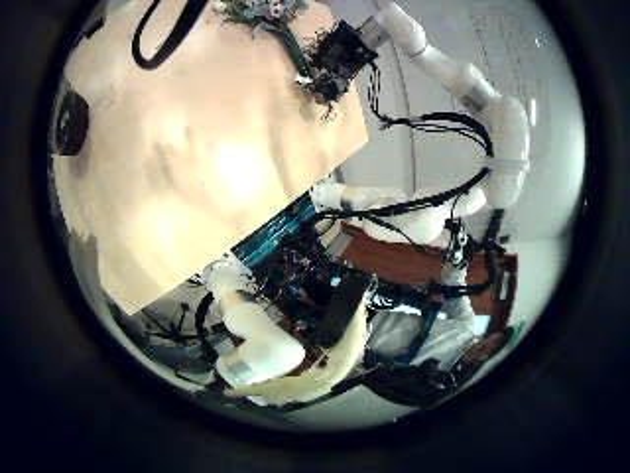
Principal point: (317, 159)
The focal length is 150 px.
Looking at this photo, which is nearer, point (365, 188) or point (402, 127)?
point (365, 188)

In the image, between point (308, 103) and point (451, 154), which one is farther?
point (451, 154)

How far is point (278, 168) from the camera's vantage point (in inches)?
15.87

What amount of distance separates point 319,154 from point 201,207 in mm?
386

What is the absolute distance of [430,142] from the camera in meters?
0.933

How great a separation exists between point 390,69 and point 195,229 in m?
1.286

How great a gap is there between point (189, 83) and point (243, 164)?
224 mm

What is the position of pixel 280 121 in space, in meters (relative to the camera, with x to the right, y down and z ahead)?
(-0.103, -0.109, 0.404)

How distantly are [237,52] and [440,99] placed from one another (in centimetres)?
112.0

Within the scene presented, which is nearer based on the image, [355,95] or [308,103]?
[308,103]

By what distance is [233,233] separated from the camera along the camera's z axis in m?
0.311

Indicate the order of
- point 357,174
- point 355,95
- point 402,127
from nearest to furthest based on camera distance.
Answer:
point 355,95
point 402,127
point 357,174

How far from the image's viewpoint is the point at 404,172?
1.174 metres

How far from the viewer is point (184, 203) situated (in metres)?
0.235

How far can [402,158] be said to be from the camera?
1.138 meters

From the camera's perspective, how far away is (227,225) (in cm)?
30.2

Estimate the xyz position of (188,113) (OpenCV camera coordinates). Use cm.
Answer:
(-26.9, -9.8, 23.8)

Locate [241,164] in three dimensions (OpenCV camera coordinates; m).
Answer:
(-0.180, 0.010, 0.330)

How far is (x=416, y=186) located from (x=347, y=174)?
71.5 centimetres

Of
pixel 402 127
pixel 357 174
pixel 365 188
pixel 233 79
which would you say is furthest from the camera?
pixel 357 174

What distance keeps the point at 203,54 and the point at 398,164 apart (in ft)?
4.520

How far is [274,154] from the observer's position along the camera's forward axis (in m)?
0.394

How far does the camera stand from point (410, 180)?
45.87 inches
